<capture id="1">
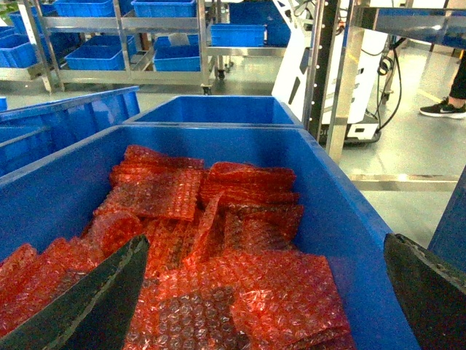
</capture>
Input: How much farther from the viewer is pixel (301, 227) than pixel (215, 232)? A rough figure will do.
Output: Approximately 7 cm
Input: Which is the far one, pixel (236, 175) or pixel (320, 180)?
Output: Pixel (236, 175)
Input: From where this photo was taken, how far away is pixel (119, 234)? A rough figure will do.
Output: Approximately 34 cm
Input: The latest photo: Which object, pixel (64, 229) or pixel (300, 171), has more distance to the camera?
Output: Pixel (300, 171)
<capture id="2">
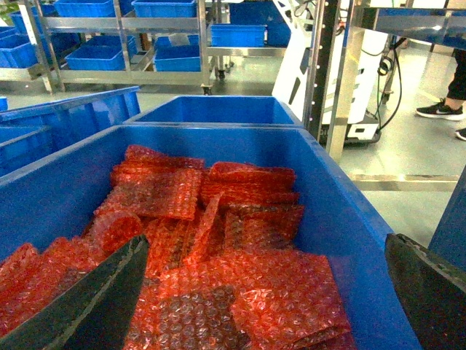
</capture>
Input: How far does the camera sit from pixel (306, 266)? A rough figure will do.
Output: Approximately 28 cm
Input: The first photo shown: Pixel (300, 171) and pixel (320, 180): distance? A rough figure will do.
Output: Approximately 10 cm
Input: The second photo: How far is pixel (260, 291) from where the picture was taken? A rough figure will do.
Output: Approximately 25 cm
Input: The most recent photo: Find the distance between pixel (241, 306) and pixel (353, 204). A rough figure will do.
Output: Approximately 13 cm
